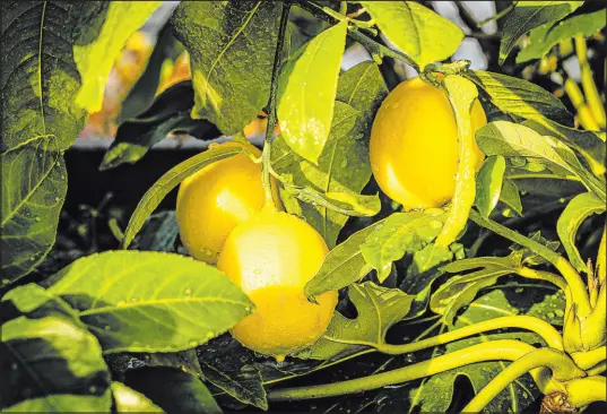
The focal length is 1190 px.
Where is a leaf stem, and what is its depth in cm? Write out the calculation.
Pixel: (417, 371)
Edge pixels: (268, 398), (535, 348)
Size in the image = sqrt((535 - 268)^2 + (398 - 348)^2) = 272 px
Actual size: about 16.0 cm
Distance from the camera = focal length * actual size / size in the image = 1190 * 16.0 / 272 = 70.0 cm
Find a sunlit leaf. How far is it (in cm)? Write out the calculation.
Pixel: (150, 301)
Edge pixels: (49, 287), (250, 310)
Size in the image = sqrt((250 - 49)^2 + (310 - 287)^2) = 202 px
Actual size: about 9.6 cm
Distance from the camera = focal length * actual size / size in the image = 1190 * 9.6 / 202 = 56.6 cm
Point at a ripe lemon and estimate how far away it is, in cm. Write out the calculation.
Pixel: (277, 283)
Edge pixels: (266, 212), (289, 353)
Size in the image = sqrt((289 - 266)^2 + (353 - 212)^2) = 143 px
Actual size: about 7.6 cm
Distance from the camera = focal length * actual size / size in the image = 1190 * 7.6 / 143 = 63.2 cm
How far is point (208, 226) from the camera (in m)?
0.681
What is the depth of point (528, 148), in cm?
63.8
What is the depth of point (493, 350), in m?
0.692
